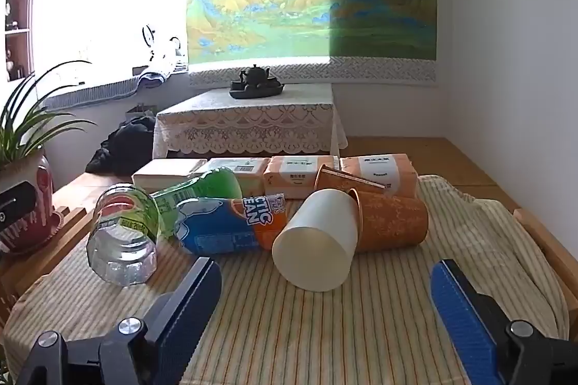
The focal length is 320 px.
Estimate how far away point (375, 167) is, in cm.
46.8
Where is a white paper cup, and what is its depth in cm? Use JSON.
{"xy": [313, 252], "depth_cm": 28.1}
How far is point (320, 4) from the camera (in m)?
1.589
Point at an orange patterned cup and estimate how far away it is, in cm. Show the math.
Location: (390, 222)
Endpoints: (387, 196), (394, 248)
Size in pixels = √((394 - 387)² + (248 - 196)²) = 52 px
True size ≈ 5.8 cm
Depth = focal length · true size / size in pixels = 320 · 5.8 / 52 = 35.7 cm
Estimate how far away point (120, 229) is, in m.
0.261
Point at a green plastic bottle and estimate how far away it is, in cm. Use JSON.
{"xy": [218, 183], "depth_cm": 40.4}
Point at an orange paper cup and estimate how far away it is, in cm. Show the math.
Location: (330, 178)
Endpoints: (316, 177), (373, 181)
Size in pixels = √((373 - 316)² + (181 - 177)²) = 57 px
True size ≈ 7.3 cm
Depth = focal length · true size / size in pixels = 320 · 7.3 / 57 = 41.0 cm
